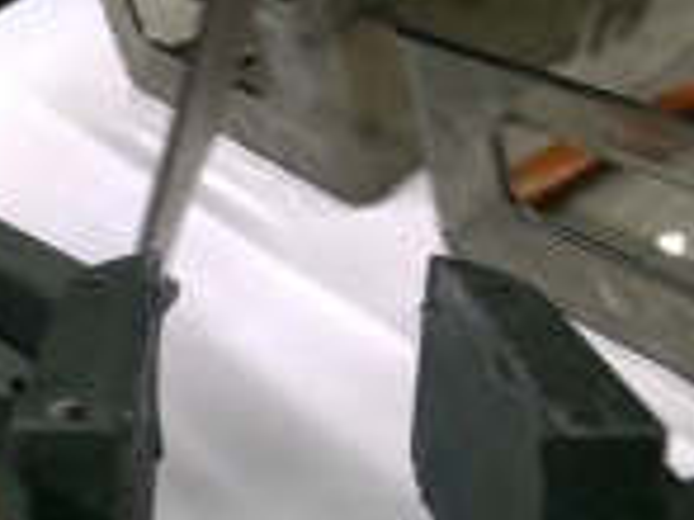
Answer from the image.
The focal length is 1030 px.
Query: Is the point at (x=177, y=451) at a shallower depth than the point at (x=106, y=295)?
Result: No.
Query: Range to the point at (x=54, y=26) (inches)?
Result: 19.2
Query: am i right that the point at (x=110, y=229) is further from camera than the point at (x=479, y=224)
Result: Yes.
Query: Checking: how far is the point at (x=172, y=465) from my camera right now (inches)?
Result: 10.5
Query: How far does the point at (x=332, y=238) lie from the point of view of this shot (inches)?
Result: 12.7
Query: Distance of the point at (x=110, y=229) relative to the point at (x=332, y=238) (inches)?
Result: 3.3
